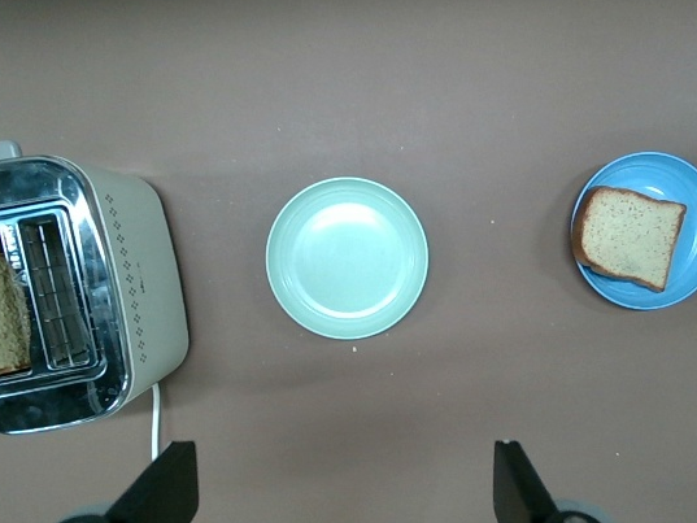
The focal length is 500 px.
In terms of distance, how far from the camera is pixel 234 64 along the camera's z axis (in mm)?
631

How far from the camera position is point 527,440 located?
0.646 metres

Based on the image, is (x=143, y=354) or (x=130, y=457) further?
(x=130, y=457)

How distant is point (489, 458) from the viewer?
648 millimetres

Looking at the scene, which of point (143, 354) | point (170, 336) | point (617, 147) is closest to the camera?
point (143, 354)

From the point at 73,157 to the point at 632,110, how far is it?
710 mm

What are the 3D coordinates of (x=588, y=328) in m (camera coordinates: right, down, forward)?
(0.313, 0.088, 0.636)

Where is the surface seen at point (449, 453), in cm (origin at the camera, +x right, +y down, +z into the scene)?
(13.3, 25.1, 65.0)

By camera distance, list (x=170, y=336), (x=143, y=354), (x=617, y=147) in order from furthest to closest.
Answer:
(x=617, y=147) > (x=170, y=336) > (x=143, y=354)

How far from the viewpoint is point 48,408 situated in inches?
18.49

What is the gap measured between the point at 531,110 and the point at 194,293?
487 millimetres

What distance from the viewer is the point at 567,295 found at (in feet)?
2.082

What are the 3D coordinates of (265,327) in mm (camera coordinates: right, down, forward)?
(-105, 84, 647)

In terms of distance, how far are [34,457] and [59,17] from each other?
55.1 cm

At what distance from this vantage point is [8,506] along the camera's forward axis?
2.181 feet

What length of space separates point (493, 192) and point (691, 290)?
0.916 ft

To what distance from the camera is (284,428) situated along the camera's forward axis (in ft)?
2.143

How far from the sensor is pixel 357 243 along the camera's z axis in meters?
0.632

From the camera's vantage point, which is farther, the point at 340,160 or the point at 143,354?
the point at 340,160

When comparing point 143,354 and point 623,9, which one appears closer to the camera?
point 143,354

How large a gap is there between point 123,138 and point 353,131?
28.5 cm

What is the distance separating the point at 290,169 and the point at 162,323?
0.778 feet

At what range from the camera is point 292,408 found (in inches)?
25.65
